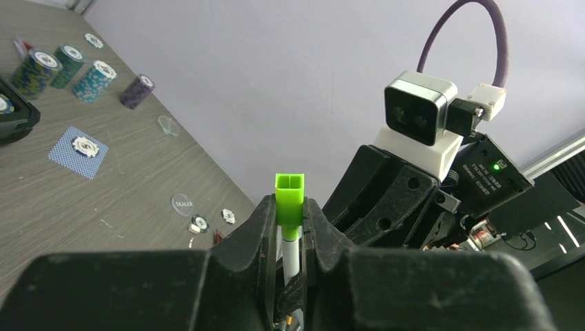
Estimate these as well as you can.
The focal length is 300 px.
In camera coordinates, the spot at [320, 38] has a depth of 70 centimeters.
In camera coordinates, the spot at [72, 301] has a depth of 3 centimeters.
In camera coordinates, the spot at [157, 101] has a depth of 73 centimeters.
In camera coordinates, the spot at [355, 81] has a depth of 72 centimeters.
In camera coordinates, the spot at [309, 25] has a depth of 69 centimeters.
In camera coordinates, the spot at [45, 247] has a depth of 34 centimeters.
